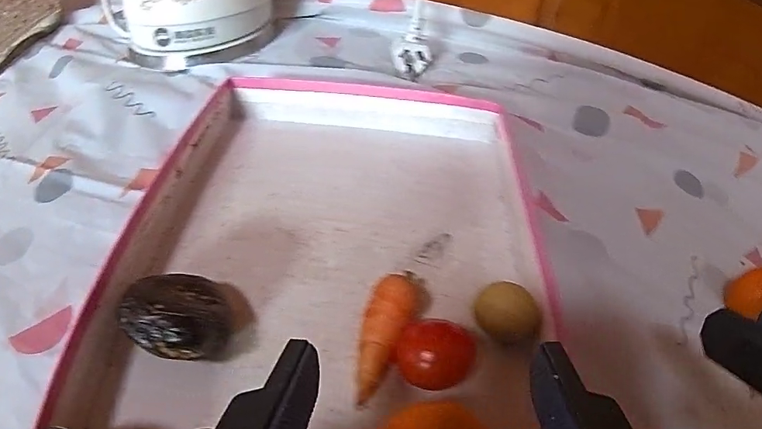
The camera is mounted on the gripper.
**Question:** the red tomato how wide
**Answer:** 30 mm.

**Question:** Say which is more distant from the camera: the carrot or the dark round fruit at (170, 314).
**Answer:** The carrot.

